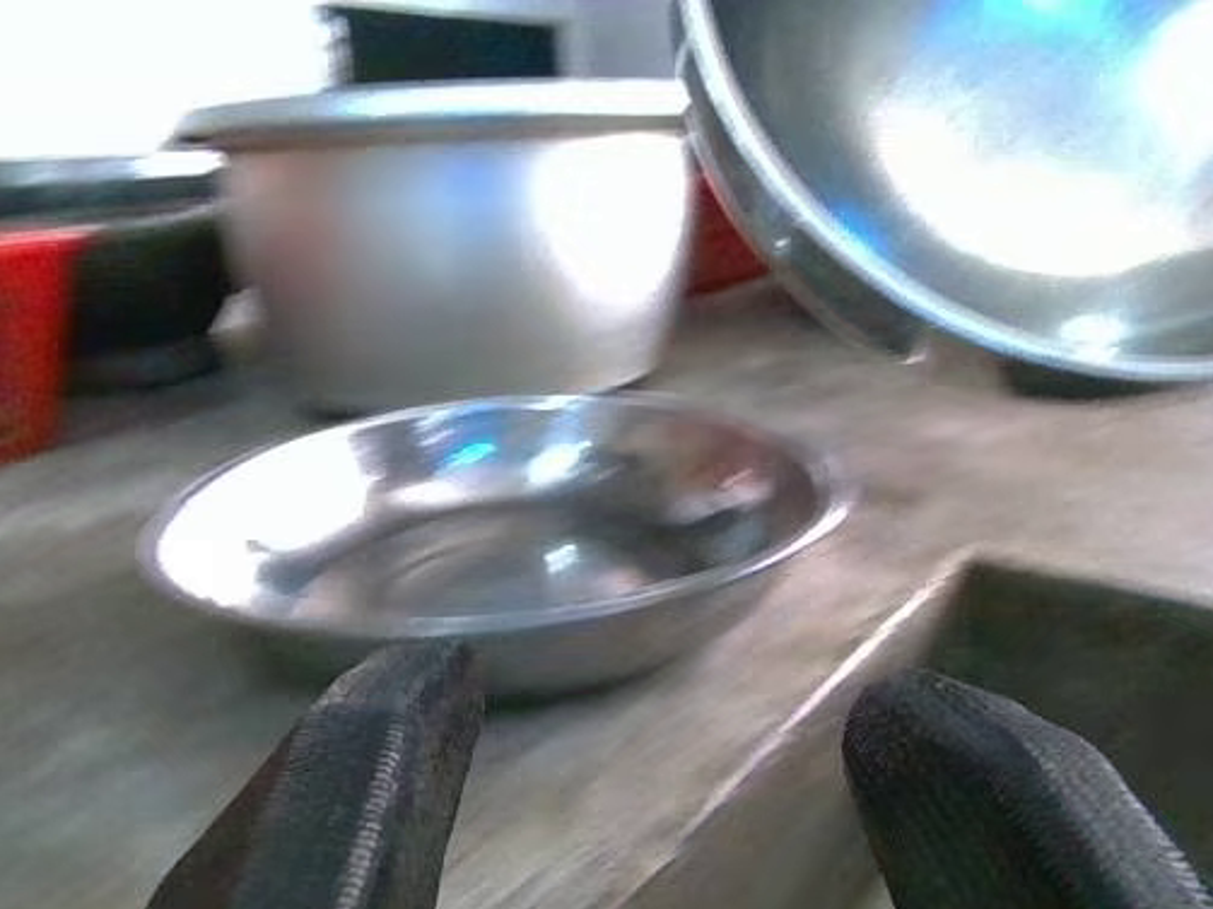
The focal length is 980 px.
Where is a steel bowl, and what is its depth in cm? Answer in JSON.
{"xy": [575, 536], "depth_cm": 27.9}
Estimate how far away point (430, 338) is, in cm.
38.9
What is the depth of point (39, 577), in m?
0.28
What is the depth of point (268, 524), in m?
0.26
